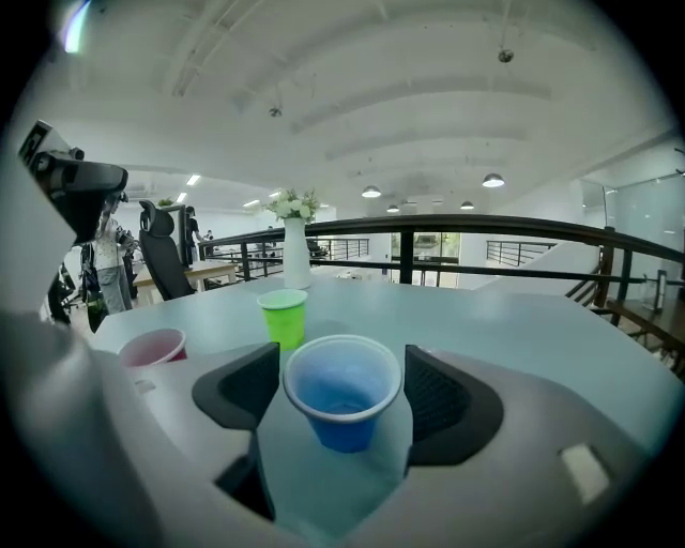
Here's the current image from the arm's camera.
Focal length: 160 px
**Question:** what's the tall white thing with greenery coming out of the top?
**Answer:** It's a white vase holding flowers.

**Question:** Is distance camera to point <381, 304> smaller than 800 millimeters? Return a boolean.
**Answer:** True

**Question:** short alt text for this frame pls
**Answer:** Gripper around a cup on a table

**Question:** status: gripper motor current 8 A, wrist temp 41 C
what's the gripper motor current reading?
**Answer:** The gripper motor current is 8 A.

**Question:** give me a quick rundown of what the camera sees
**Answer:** A gripper is positioned around a blue cup over a pale table, with a green cup and a red cup nearby. A white vase of flowers stands further back on the table, in front of a dark railing. Behind that is a bright, open indoor space with a white ceiling and hanging lamps, and people and an office chair are off to the left.

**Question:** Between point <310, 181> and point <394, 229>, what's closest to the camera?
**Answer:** Point <394, 229>.

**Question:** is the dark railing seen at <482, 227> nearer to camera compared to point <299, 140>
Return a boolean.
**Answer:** True

